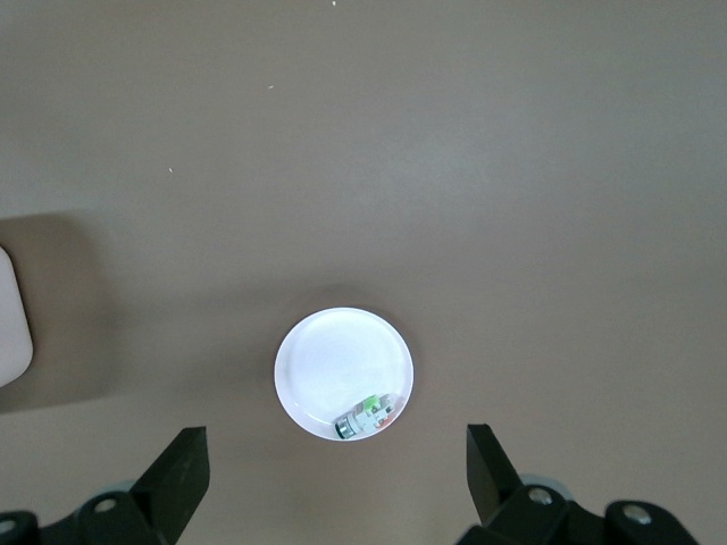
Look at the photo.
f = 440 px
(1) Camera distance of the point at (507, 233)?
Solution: 57.7 cm
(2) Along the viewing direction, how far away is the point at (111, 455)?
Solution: 61.1 cm
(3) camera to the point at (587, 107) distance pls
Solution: 55.7 cm
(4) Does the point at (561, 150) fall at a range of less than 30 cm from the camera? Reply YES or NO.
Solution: NO
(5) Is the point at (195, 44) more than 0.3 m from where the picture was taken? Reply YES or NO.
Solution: YES
